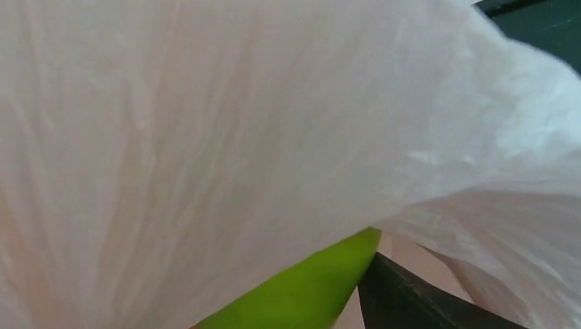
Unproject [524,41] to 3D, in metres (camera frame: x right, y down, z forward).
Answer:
(0.062, -0.032, 0.131)

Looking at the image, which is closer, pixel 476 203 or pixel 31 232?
pixel 31 232

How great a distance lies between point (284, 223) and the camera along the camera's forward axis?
8.6cm

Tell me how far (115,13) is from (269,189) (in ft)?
0.130

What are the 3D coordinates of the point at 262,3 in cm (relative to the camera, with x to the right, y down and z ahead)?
(-0.5, -2.7, 8.0)

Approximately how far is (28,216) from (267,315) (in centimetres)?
6.0

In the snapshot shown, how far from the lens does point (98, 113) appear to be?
0.076 m

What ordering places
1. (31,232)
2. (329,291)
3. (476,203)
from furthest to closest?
(329,291)
(476,203)
(31,232)

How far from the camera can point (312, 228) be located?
0.088 metres

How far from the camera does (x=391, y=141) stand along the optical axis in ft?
0.281

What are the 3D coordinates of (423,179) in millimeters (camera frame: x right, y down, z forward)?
(24, 3, 87)

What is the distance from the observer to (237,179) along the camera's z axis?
8.3 cm

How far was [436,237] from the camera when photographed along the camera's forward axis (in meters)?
0.099

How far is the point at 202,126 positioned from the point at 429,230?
0.052 m

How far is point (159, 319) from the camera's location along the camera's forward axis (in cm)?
8.6

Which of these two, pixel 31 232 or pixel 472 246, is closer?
pixel 31 232

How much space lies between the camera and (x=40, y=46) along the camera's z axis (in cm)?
7.3

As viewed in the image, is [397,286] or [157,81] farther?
[397,286]

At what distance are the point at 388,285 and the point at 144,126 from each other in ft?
0.242

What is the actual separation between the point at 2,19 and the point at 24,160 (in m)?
0.023

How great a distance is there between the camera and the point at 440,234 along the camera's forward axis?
3.87 inches

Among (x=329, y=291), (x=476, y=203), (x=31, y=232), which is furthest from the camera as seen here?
(x=329, y=291)
